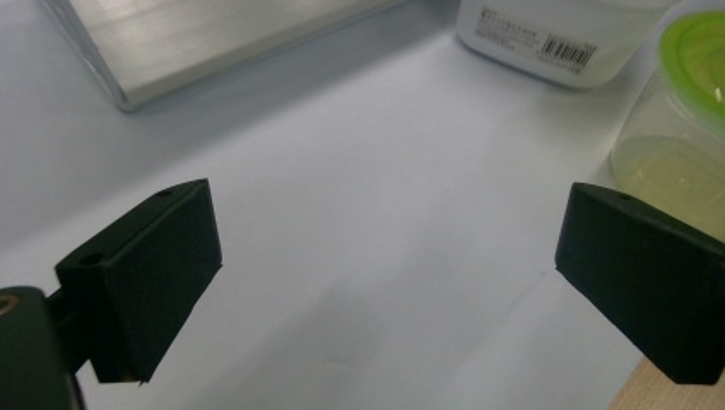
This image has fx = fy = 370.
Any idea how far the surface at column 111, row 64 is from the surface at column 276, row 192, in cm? approx 11.5 cm
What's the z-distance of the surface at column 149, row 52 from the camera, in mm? Depth: 198 mm.
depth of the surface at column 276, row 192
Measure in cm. Approximately 17.1 cm.
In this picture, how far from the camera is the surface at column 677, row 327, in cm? The depth is 6.6 cm.
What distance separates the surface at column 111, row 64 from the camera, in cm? I'd say 19.1 cm.
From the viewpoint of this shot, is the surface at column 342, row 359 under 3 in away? no
